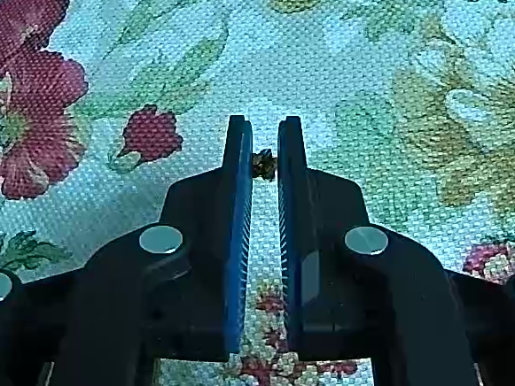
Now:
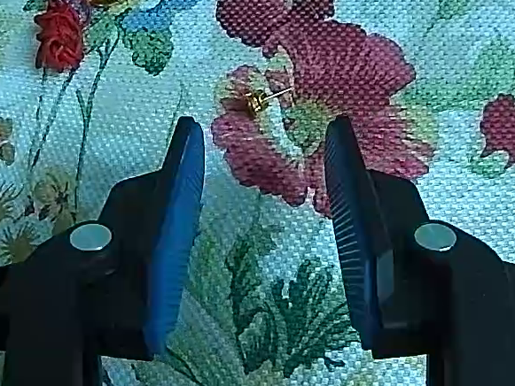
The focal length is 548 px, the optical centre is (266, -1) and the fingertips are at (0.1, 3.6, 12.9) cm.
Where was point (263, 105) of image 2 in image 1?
out of view
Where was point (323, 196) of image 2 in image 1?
[9, 183]
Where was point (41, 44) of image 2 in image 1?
out of view
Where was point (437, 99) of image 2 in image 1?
[97, 109]
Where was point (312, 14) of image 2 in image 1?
[33, 46]
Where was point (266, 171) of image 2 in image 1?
out of view
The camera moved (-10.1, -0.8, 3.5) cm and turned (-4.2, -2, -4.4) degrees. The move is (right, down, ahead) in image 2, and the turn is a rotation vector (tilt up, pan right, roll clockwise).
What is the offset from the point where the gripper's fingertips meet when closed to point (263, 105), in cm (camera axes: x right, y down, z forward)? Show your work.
In image 1: out of view, so can't triangulate
Depth ≈ 15.7 cm
Right of the camera = (x - centre x) * depth / focal length = (263 - 266) * 15.7 / 548 = -0.1 cm
Down from the camera = (y - centre y) * depth / focal length = (105 - (-1)) * 15.7 / 548 = 3.0 cm
From the fingertips = (right, down, depth) - fingertips = (-0.1, 3.0, 15.7) - (0.1, 3.6, 12.9) = (-0.2, -0.6, 2.8) cm
Between the fingers? no
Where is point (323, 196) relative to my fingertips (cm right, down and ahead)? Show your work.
In image 1: (9, 183)
Lens distortion: too large to triangulate
Depth ≈ 13.6 cm
Right of the camera ≈ 1.5 cm
Down from the camera ≈ 5.2 cm
From the fingertips = (right, down, depth) - fingertips = (1.5, 5.2, 13.6) - (0.1, 3.6, 12.9) = (1.4, 1.6, 0.7) cm
Between the fingers? maybe
